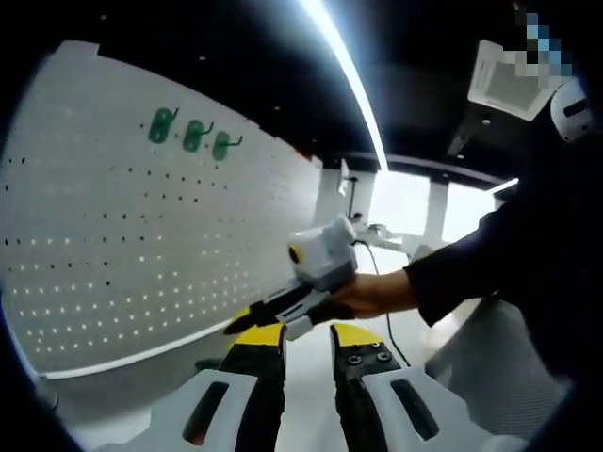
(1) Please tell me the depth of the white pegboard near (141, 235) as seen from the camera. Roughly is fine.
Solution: In this image, the depth of the white pegboard near (141, 235) is roughly 18 cm.
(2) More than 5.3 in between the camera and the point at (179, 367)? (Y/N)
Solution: Y.
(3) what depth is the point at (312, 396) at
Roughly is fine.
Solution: The z-distance from the camera to the point at (312, 396) is 20 cm.
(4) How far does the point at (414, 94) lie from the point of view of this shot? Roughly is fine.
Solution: The point at (414, 94) is at a depth of 203 cm.
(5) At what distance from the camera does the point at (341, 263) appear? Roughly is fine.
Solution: Seen from the camera, the point at (341, 263) lies at a depth of 22 cm.
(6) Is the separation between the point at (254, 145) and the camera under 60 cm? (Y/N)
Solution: Y.
